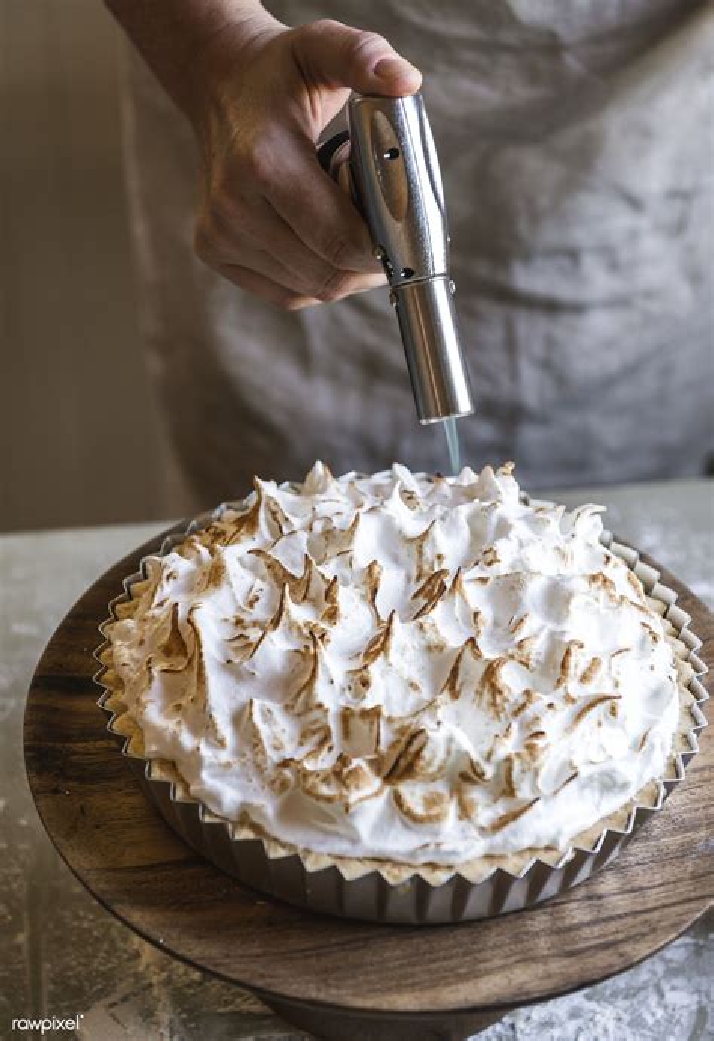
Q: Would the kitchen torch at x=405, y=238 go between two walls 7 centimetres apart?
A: yes
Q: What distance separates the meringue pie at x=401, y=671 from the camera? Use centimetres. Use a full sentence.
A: From where the picture was taken, the meringue pie at x=401, y=671 is about 70.8 centimetres away.
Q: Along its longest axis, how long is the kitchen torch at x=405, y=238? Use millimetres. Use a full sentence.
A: The overall length of the kitchen torch at x=405, y=238 works out to 140 millimetres.
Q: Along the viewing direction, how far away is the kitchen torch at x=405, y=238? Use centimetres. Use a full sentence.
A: In this image, the depth of the kitchen torch at x=405, y=238 is roughly 76.3 centimetres.
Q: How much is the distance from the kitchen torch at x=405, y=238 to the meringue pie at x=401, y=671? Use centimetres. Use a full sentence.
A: Measured in 3D, the distance from the kitchen torch at x=405, y=238 to the meringue pie at x=401, y=671 is 18.7 centimetres.
